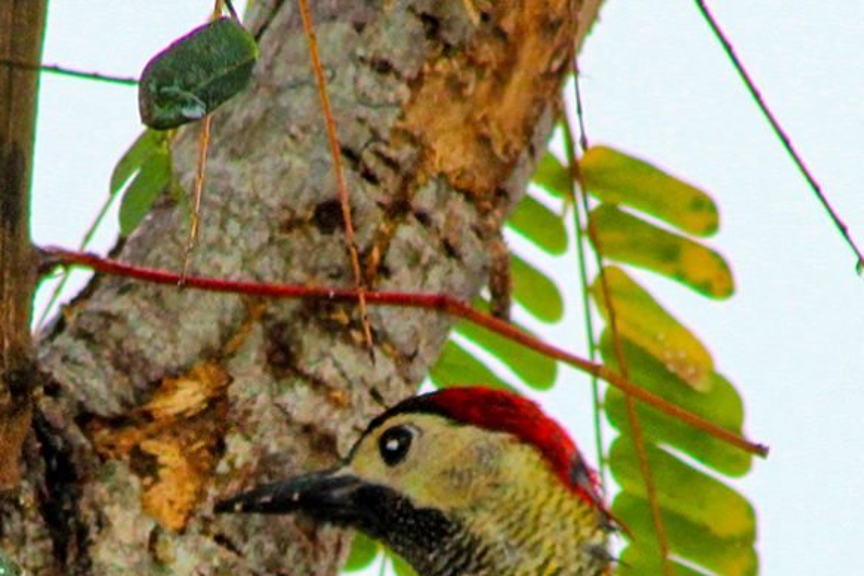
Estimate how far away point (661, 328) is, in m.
3.713
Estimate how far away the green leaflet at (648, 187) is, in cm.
371.0
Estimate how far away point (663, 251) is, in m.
3.712
